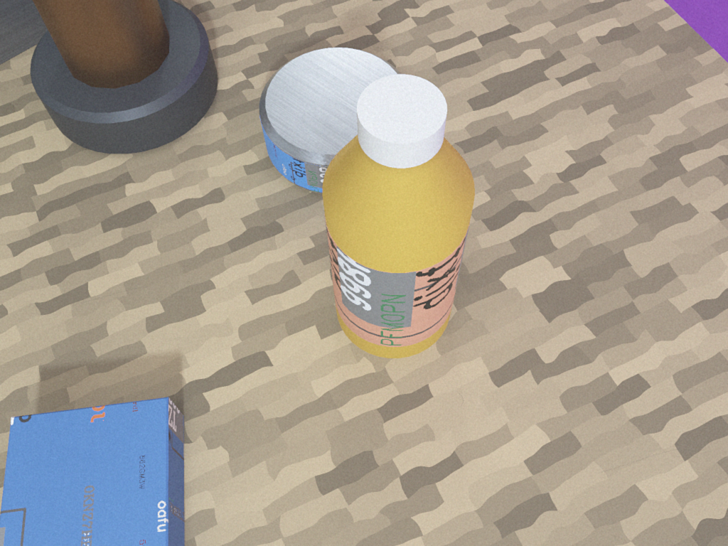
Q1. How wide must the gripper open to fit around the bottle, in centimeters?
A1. 5.6

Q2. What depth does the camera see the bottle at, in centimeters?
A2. 25.4

